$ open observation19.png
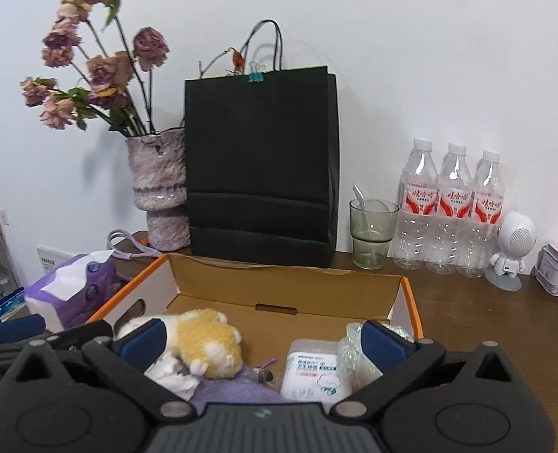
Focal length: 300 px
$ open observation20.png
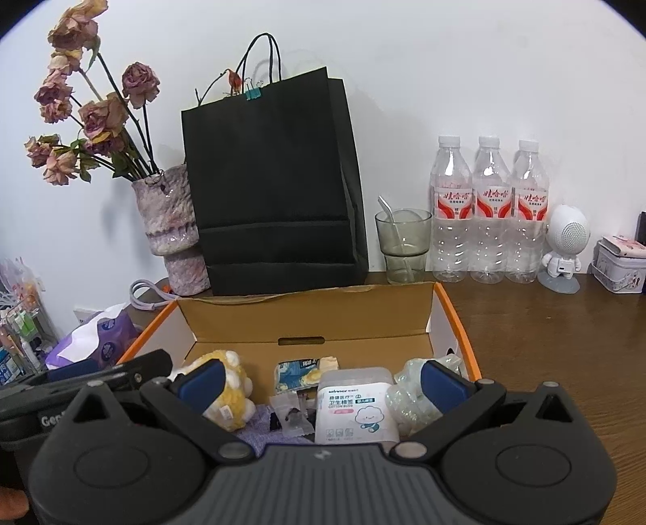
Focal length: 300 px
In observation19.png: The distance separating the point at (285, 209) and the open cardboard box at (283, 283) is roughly 12.9 centimeters.
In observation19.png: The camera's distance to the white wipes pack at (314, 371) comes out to 24.6 centimeters.
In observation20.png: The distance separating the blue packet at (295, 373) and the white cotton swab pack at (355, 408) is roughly 8.9 centimeters.
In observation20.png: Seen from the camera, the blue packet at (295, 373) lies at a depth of 28.9 centimeters.
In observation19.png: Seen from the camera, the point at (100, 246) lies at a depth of 83.0 centimeters.
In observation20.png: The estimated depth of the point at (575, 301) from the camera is 34.3 centimeters.
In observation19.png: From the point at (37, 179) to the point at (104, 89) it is 79.0 centimeters.
